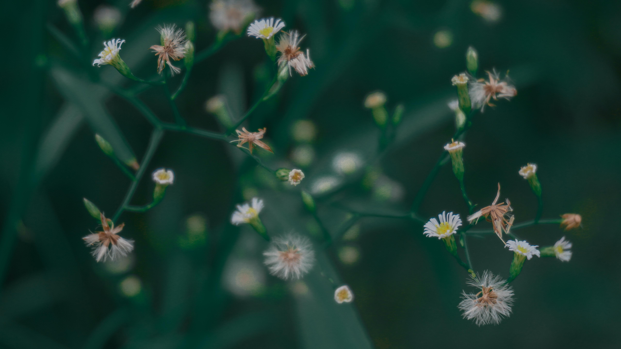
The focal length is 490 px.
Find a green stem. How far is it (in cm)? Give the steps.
Position in the image: (516, 226)
Edges: (464, 232), (561, 220)
Size in pixels = √((561 − 464)² + (232 − 220)²) = 98 px
Real size ≈ 1.9 cm
Distance = focal length × real size / size in pixels = 490 × 1.9 / 98 = 9.5 cm
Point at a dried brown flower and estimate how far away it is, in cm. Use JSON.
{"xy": [496, 215], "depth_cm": 8.9}
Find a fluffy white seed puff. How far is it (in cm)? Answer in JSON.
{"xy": [487, 300], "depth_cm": 8.9}
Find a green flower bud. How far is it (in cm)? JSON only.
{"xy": [456, 158], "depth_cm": 9.3}
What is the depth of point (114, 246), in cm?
8.9
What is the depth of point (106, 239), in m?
0.089
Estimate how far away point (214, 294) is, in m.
0.124
